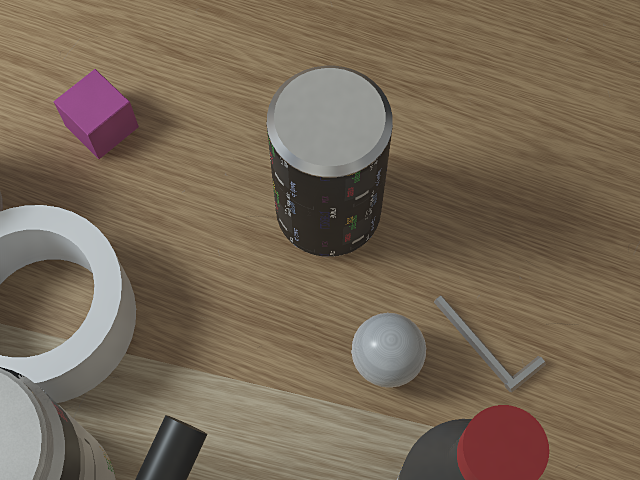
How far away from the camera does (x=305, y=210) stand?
22.19 inches

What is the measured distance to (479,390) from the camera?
59.5 centimetres

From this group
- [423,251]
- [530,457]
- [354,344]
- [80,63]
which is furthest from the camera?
[80,63]

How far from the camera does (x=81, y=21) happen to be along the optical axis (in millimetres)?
692

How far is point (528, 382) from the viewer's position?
597mm

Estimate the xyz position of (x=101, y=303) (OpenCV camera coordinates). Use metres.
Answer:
(-0.122, 0.035, 0.564)

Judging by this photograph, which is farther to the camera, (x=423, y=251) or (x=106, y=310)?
(x=423, y=251)

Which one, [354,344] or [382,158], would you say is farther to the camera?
[354,344]

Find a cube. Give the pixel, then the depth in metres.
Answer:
(96,113), 0.627 metres

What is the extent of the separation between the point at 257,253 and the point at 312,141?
0.419ft

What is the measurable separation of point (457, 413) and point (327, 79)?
20.8 cm

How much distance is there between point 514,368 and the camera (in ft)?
1.97

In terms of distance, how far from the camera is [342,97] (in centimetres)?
53.0

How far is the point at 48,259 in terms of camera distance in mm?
626

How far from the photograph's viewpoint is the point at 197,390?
0.59 meters

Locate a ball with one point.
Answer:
[388, 350]

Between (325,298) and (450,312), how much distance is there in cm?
7.6

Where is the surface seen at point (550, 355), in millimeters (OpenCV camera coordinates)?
(137, 69, 603)

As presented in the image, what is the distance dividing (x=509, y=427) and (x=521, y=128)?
0.34 meters
